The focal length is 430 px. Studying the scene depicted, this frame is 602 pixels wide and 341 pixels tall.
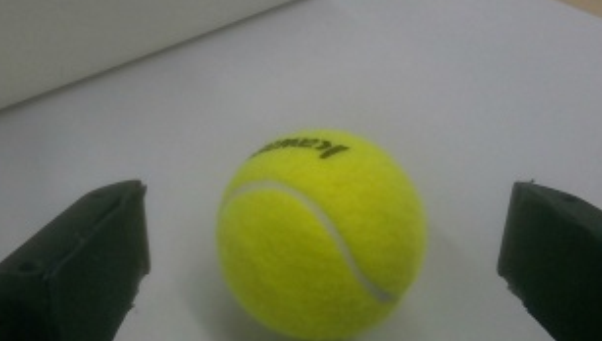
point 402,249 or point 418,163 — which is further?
point 418,163

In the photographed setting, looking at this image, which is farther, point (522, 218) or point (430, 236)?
point (430, 236)

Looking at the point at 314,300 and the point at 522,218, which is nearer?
the point at 522,218

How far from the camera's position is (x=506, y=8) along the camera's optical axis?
1.044 ft

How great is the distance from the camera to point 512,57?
0.277 m

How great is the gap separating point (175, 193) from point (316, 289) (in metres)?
0.102

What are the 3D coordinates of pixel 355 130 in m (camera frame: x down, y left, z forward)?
(-0.021, -0.029, 0.225)

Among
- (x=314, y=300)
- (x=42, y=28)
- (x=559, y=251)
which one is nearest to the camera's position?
(x=559, y=251)

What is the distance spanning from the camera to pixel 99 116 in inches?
8.77

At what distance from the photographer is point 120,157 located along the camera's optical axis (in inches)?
8.06

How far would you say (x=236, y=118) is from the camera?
22.7 cm

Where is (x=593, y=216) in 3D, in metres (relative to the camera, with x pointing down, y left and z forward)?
(0.008, -0.054, 0.080)

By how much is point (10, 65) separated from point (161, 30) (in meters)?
0.082

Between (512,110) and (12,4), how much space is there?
0.849 feet

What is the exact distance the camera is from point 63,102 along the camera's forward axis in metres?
0.228

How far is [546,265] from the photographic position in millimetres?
85

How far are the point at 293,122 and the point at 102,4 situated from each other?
116mm

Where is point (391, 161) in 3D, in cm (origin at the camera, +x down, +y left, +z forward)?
(-0.3, -2.7, 12.8)

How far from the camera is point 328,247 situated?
0.111 metres

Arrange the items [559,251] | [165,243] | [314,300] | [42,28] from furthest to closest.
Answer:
[42,28] → [165,243] → [314,300] → [559,251]

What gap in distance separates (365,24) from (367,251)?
0.220m

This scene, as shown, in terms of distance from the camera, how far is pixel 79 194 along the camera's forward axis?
0.620ft

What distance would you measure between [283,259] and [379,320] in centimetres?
3.7
